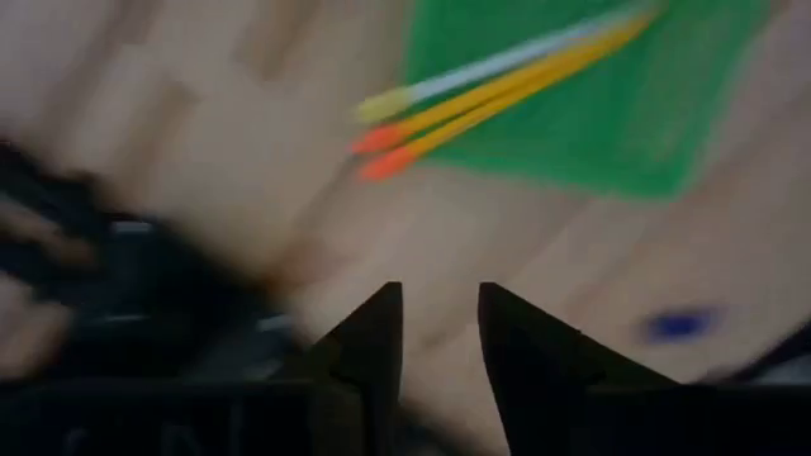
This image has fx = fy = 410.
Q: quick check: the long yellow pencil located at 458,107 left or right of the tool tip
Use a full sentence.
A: Measured against the claw, the long yellow pencil located at 458,107 lies right.
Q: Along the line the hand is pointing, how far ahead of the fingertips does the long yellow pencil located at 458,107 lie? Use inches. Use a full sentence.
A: The forward offset of the long yellow pencil located at 458,107 from the gripper's fingertips along the gripper's axis is 4.2 inches.
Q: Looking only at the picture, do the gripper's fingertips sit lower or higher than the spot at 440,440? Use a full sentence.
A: The gripper's fingertips are higher in the picture.
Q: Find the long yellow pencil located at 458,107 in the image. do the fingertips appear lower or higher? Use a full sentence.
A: The fingertips are lower in the image.
